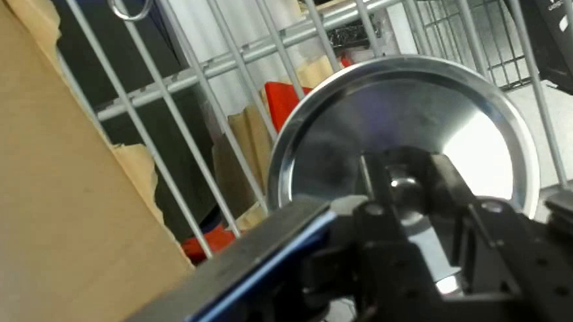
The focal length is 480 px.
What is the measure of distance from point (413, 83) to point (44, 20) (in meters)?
0.171

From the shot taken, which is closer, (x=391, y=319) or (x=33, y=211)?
(x=391, y=319)

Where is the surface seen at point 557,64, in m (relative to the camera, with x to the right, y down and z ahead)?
(0.400, -0.142, 0.677)

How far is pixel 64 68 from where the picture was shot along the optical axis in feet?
0.785

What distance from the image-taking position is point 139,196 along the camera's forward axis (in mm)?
261

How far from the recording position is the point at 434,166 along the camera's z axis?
0.522 ft

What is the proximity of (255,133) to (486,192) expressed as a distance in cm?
28.3

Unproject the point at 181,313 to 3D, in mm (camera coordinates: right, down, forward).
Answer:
(-19, 28, 91)

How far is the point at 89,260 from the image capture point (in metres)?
0.227

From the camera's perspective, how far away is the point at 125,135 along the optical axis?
26.3cm

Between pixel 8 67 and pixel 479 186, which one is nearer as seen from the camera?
pixel 479 186

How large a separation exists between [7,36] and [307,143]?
0.144 meters

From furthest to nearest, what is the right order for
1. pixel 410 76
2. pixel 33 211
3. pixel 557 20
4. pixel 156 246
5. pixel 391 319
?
1. pixel 557 20
2. pixel 156 246
3. pixel 33 211
4. pixel 410 76
5. pixel 391 319

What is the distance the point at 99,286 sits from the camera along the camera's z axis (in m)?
0.228

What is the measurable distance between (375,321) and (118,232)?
184 millimetres

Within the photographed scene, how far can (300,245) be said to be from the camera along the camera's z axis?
0.368 ft

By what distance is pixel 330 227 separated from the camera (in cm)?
12.5

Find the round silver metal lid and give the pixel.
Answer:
(403,114)
